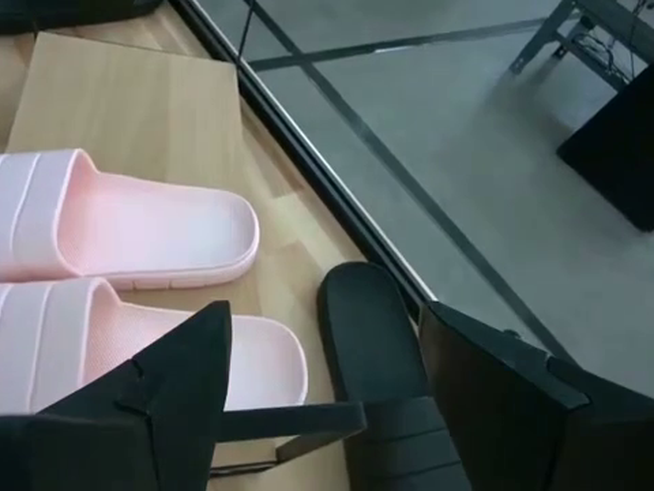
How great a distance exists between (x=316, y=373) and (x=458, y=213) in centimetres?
169.5

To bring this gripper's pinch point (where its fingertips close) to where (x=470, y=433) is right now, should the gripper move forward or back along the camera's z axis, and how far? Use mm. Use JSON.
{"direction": "back", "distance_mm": 24}

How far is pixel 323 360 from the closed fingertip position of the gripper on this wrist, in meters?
0.280

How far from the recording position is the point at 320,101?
2.035 meters

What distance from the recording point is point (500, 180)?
7.204 feet

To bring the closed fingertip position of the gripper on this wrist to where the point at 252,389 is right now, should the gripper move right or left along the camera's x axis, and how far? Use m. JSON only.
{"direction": "left", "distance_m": 0.048}

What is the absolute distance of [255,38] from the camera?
2134 millimetres

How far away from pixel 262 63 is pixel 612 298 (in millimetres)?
1873

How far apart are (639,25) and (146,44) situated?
2.721m

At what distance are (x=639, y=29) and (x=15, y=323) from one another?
9.817 ft

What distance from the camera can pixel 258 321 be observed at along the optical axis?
303 millimetres

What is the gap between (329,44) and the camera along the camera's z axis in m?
2.328

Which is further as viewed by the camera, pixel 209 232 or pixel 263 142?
pixel 263 142

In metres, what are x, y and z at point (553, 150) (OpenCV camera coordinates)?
(1.239, -0.520, 2.519)

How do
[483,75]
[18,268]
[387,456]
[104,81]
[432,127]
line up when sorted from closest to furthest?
[18,268] < [387,456] < [104,81] < [432,127] < [483,75]

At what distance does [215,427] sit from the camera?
0.090 m

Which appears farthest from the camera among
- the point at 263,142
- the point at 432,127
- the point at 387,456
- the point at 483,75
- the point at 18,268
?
the point at 483,75

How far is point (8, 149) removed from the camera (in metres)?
0.332

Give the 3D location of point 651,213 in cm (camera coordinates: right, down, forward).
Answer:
(159.8, -15.9, 229.8)

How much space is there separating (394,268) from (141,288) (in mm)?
245

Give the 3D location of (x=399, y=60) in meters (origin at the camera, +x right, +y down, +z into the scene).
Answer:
(0.401, -1.025, 2.490)

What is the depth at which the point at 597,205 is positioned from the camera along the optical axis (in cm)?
237.0

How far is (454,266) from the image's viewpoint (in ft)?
5.766

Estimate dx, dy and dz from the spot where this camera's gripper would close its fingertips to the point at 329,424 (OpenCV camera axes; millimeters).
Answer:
(-2, 50, 60)

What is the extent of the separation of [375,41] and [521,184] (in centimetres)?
111.9

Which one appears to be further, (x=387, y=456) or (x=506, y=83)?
(x=506, y=83)

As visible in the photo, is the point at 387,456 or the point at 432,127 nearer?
the point at 387,456
